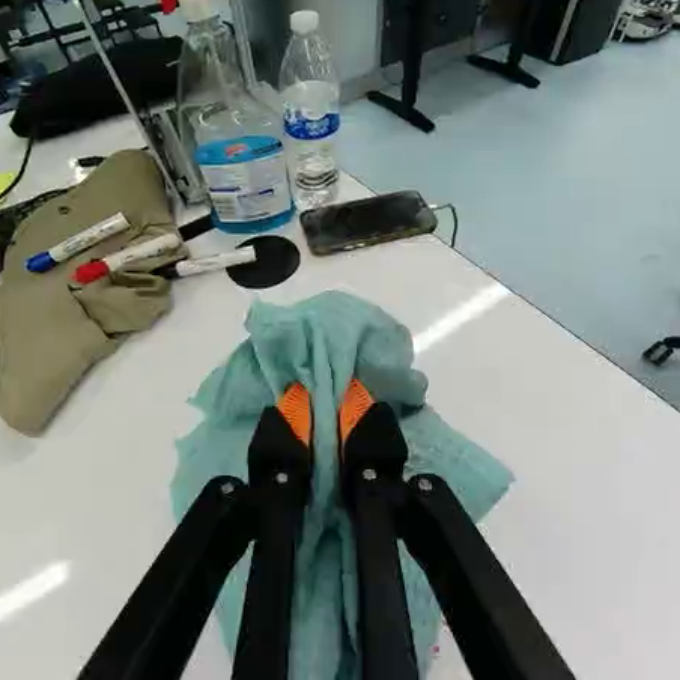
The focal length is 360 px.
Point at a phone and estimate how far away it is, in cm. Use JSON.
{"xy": [343, 227], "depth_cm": 44.3}
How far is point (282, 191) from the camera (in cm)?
43.1
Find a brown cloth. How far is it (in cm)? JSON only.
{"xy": [56, 325], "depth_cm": 36.5}
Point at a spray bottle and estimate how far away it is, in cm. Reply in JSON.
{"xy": [229, 131], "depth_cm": 36.6}
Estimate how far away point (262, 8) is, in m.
1.82
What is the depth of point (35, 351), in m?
0.35
